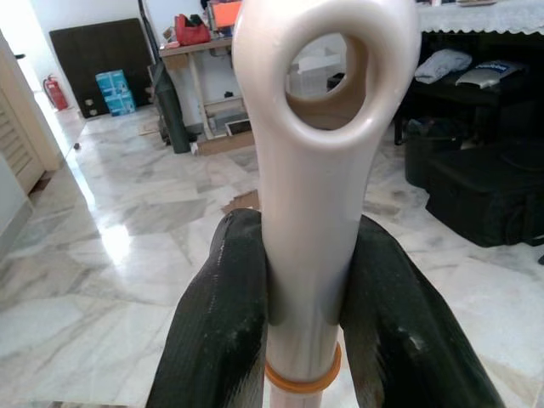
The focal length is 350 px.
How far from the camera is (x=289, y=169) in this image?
0.060 meters

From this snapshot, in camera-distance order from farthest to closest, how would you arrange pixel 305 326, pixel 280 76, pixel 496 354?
pixel 496 354
pixel 305 326
pixel 280 76

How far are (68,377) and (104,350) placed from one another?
0.109 meters

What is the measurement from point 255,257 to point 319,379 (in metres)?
0.051

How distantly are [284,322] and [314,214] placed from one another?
0.110 feet

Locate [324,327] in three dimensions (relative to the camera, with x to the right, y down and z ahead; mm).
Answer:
(12, 31, 84)

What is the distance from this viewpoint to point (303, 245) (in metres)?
0.068

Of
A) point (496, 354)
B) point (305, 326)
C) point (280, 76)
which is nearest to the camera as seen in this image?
point (280, 76)

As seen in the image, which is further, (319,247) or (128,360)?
(128,360)

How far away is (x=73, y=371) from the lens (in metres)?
1.018

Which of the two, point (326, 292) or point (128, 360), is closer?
point (326, 292)

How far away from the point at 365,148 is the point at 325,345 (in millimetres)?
55

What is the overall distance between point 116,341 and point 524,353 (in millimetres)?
1167

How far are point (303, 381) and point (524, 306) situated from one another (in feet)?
3.854

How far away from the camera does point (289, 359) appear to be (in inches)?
3.60

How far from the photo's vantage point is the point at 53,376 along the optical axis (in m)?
1.013

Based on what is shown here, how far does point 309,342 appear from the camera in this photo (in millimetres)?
87

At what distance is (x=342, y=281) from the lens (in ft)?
0.252

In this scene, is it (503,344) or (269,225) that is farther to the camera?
(503,344)

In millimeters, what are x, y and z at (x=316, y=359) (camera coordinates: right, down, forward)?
(11, 42, 92)

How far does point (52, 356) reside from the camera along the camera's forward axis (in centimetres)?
107.1

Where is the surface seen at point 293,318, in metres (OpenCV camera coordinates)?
(0.004, 0.027, 0.081)

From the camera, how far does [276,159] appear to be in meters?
0.061
